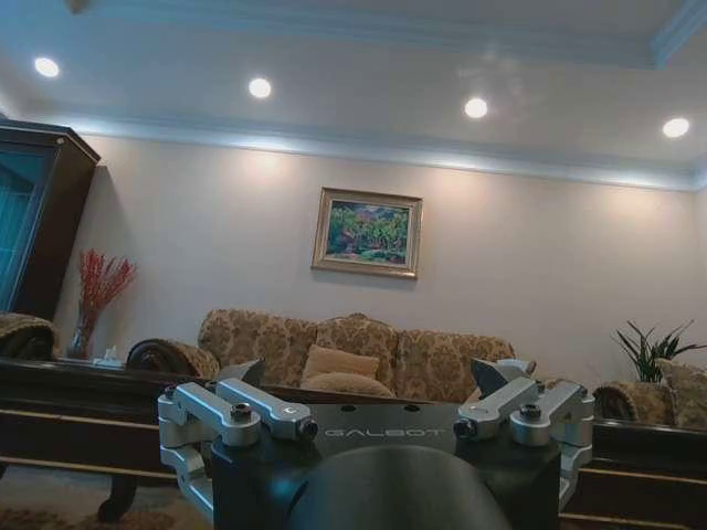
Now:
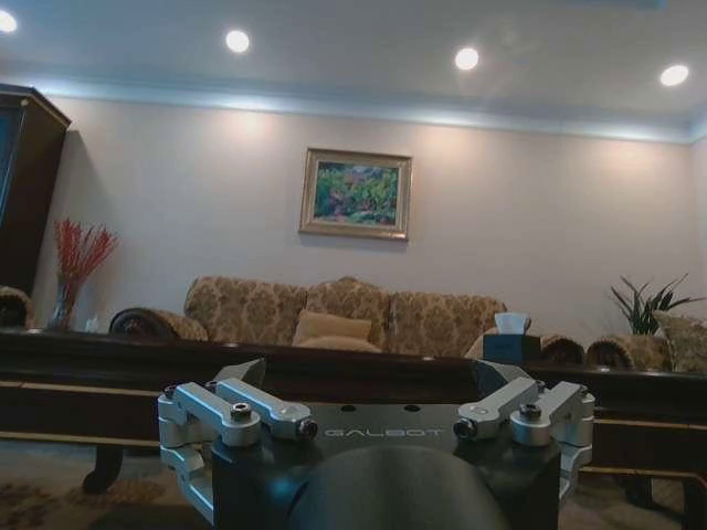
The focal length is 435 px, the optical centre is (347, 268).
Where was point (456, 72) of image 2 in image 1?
[465, 120]
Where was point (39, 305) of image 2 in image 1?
[61, 333]
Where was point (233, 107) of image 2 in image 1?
[253, 148]
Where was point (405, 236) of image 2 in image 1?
[415, 275]
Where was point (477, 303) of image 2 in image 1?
[484, 343]
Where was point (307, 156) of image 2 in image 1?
[322, 195]
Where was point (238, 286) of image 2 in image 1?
[251, 319]
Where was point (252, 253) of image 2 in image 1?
[265, 287]
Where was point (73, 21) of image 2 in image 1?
[110, 68]
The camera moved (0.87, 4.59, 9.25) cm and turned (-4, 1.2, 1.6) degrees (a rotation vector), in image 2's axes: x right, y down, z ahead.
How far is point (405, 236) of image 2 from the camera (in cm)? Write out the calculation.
Match in image 1: (415, 275)
Lens distortion: small
Corrected for the turn = (415, 275) rotated by (4, -1.2, -1.6) degrees = (406, 243)
Disparity in y = 243 - 236 = 7 px, too small to triangulate
Estimated depth: about 314.1 cm
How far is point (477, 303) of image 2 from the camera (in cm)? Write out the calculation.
Match in image 1: (484, 343)
Lens distortion: small
Corrected for the turn = (484, 343) rotated by (4, -1.2, -1.6) degrees = (474, 308)
Disparity in y = 308 - 303 = 5 px, too small to triangulate
Estimated depth: about 275.8 cm
